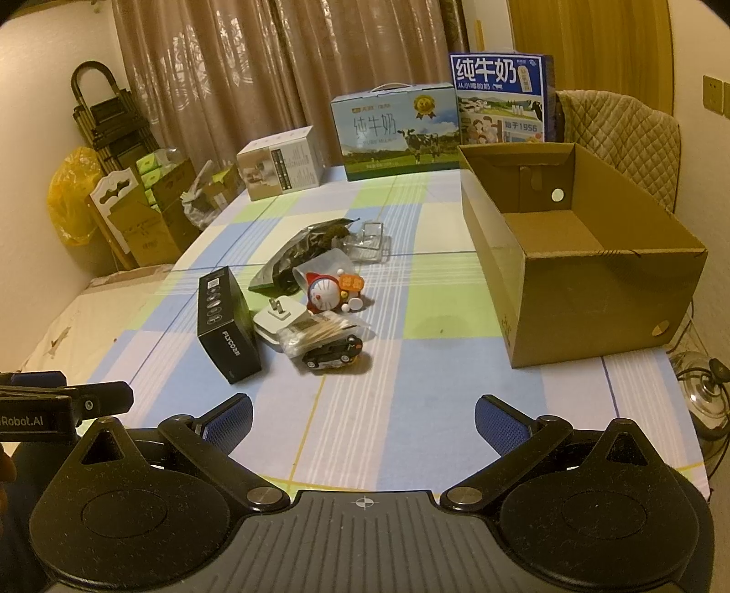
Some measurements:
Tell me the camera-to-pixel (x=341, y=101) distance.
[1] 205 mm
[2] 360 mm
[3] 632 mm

3

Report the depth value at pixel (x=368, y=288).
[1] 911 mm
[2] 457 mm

2

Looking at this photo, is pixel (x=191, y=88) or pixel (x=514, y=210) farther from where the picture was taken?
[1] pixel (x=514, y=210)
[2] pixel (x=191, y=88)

2

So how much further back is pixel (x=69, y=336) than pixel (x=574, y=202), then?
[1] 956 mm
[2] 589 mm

2

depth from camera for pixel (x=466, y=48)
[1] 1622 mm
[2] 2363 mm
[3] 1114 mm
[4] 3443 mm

3

